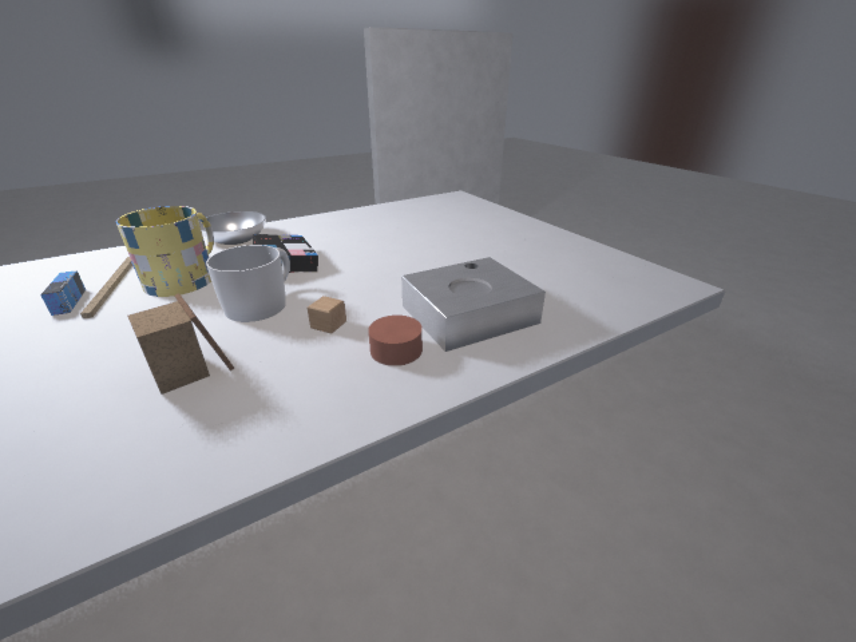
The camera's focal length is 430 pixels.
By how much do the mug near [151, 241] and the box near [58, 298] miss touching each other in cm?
7.4 centimetres
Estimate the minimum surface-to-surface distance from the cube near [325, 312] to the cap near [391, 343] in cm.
5.6 centimetres
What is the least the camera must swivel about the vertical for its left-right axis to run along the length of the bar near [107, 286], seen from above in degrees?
74°
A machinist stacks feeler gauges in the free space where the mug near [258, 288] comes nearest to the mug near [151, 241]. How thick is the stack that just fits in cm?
6.9 centimetres
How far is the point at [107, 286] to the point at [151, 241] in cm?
12.1 centimetres
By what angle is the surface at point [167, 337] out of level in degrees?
90°
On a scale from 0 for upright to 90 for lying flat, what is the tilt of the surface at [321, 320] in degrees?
0°
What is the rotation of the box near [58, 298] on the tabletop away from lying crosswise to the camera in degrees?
69°
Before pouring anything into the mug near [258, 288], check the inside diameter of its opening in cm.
8.2 centimetres
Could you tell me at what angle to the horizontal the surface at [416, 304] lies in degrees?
90°
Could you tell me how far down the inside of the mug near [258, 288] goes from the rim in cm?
6.9 centimetres
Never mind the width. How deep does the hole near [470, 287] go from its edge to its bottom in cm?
0.4 centimetres
